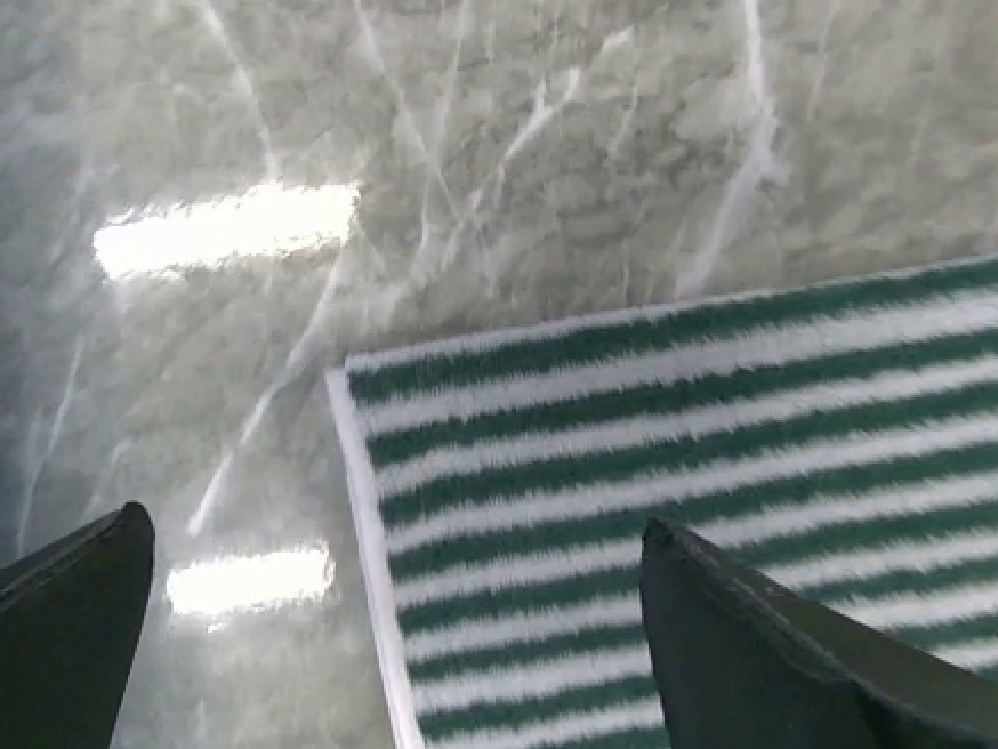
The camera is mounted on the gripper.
The striped towel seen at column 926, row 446 is positioned to the gripper's right.
Measured along the approach axis, the fingertips are short of the striped towel by 2.7 in.
